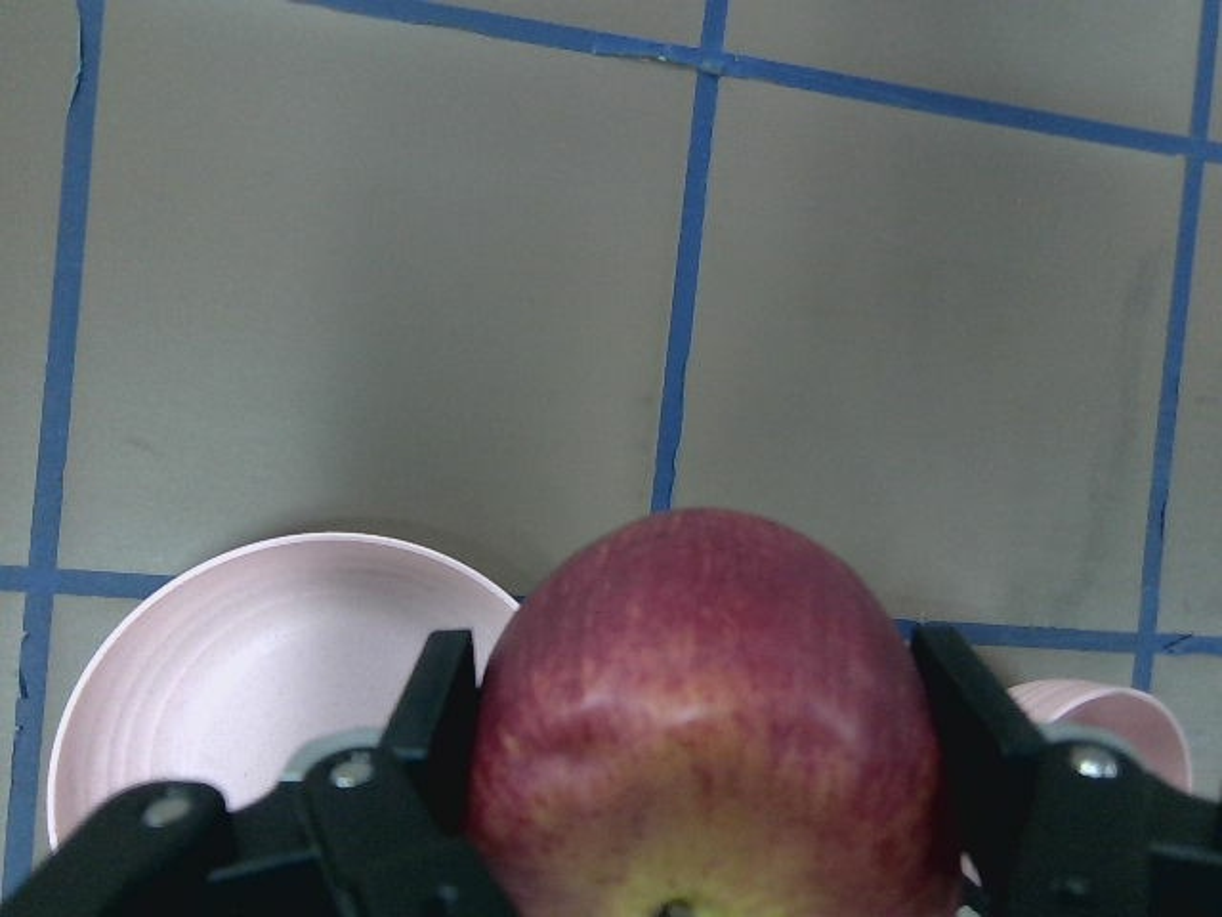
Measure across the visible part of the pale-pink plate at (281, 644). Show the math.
True size ≈ 16.1 cm
Edge pixels: (48, 784), (448, 556)
Size in pixels = √((448 − 48)² + (784 − 556)²) = 460 px
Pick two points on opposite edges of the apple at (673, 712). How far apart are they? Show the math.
True size ≈ 6.5 cm
Edge pixels: (480, 712), (928, 712)
Size in pixels = 928 − 480 = 448 px
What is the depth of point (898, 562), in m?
0.404
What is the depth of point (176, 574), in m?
0.352
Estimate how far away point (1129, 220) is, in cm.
41.6
